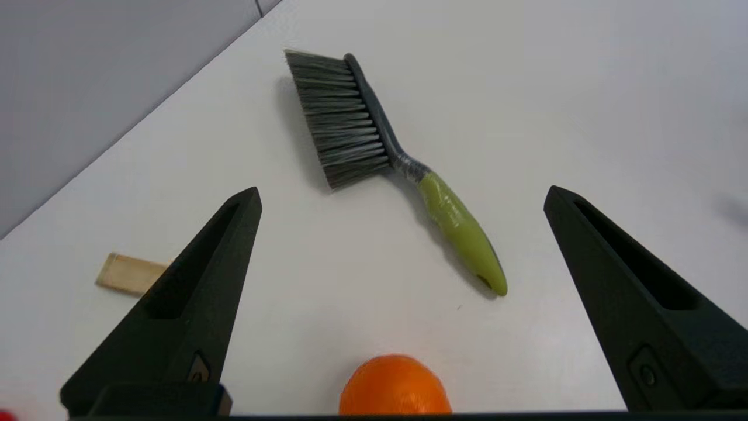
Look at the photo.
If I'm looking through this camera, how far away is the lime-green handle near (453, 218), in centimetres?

approximately 30.7 cm

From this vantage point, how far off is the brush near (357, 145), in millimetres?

approximately 333 mm

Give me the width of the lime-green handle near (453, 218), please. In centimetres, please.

approximately 2.6 cm

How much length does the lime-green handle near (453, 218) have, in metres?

approximately 0.115 m

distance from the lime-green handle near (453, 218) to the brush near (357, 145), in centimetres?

approximately 10.5 cm

